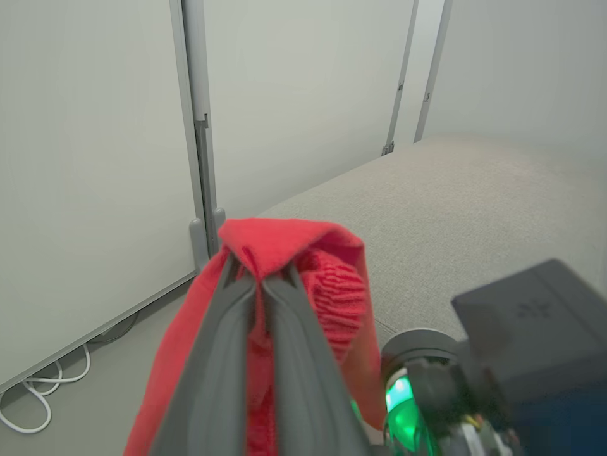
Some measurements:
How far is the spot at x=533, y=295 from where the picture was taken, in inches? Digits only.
3.0
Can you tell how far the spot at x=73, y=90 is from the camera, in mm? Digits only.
467
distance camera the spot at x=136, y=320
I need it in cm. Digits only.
78.7
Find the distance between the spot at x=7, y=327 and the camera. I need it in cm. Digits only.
50.6
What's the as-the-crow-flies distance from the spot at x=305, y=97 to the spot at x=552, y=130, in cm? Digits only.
92.0
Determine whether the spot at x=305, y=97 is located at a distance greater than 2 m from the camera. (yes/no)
No.
